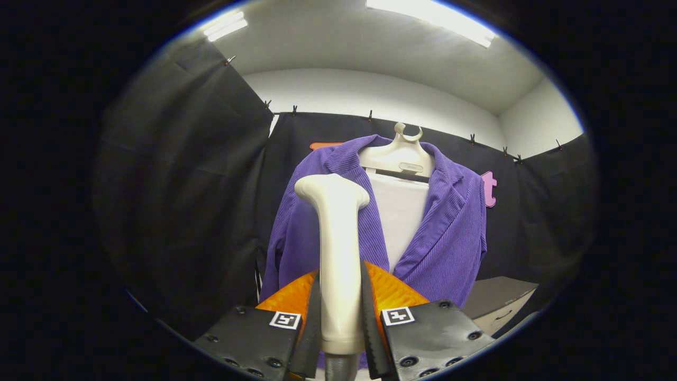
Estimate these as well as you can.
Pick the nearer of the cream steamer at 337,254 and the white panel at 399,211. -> cream steamer
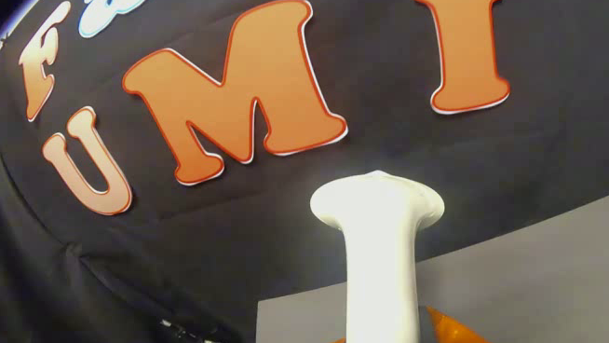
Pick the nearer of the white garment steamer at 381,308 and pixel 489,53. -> white garment steamer at 381,308
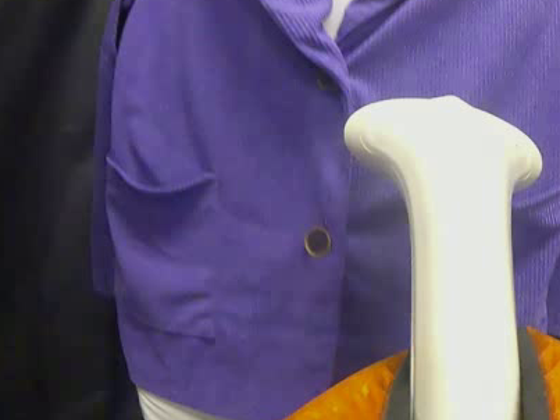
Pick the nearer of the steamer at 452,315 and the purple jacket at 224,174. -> steamer
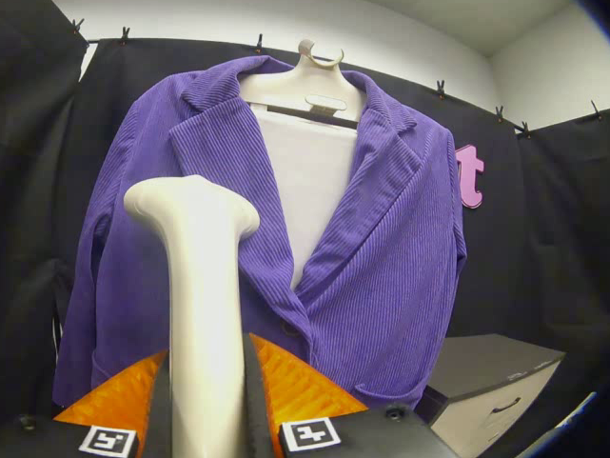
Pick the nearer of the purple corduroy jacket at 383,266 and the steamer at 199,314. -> steamer
